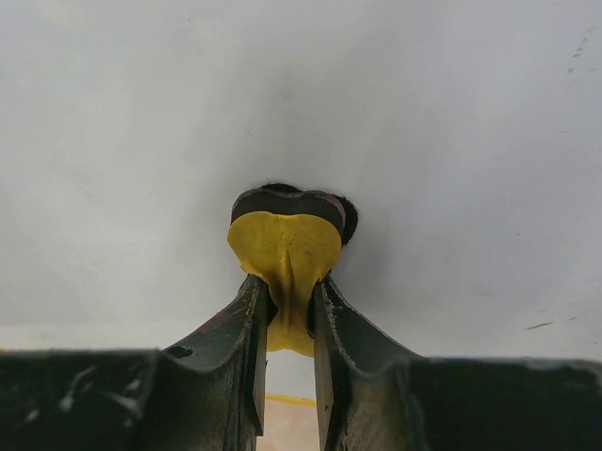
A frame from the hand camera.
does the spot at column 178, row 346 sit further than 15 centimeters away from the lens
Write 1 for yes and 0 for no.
0
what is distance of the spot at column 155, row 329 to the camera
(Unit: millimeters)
204 millimeters.
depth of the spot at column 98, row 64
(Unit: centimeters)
12.6 centimeters.
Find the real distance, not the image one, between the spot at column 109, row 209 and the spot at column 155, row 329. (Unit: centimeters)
7.7 centimeters.
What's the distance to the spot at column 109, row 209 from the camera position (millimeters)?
160 millimeters.
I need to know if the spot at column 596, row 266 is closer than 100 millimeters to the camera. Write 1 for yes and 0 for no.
0
